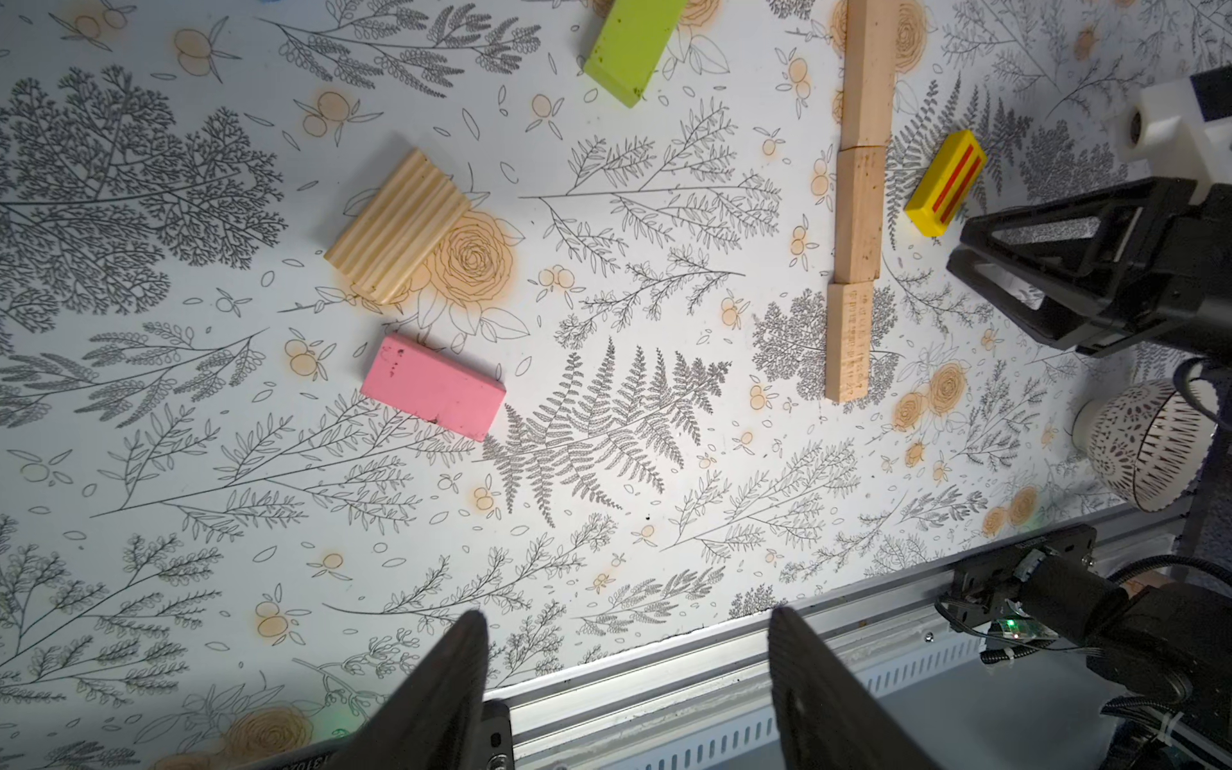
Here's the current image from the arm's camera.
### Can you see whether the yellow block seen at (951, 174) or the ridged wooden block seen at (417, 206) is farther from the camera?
The yellow block

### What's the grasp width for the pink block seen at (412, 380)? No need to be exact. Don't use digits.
Three centimetres

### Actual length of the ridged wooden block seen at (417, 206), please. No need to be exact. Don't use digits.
Six centimetres

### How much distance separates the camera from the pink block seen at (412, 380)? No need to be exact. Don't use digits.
Twenty centimetres

